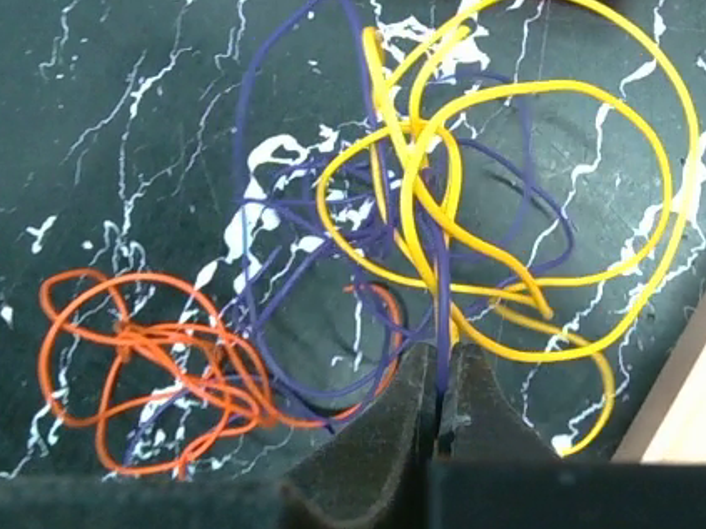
Operator: What's the depth to the surface at column 279, row 50?
Robot: Depth: 27.9 cm.
Operator: I'd like the distance from the camera to the surface at column 643, row 381.
Robot: The depth is 24.3 cm.
Operator: Is the camera closer to the surface at column 239, row 39 than to the surface at column 489, row 418?
Robot: no
Operator: How far off is the surface at column 309, row 122 from whoever took this picture?
Robot: Around 27.6 cm.
Operator: What depth would a depth sensor at the camera report for the surface at column 554, row 211?
Robot: I'd estimate 25.1 cm.
Operator: I want to know how far the surface at column 658, row 304 is from the camera.
Robot: Close to 24.1 cm.
